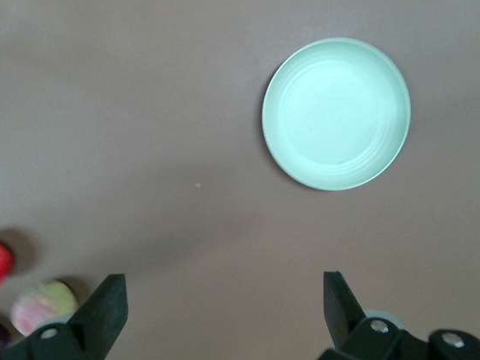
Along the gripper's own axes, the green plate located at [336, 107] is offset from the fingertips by 0.152 metres right, 0.094 metres up and 0.364 metres forward.
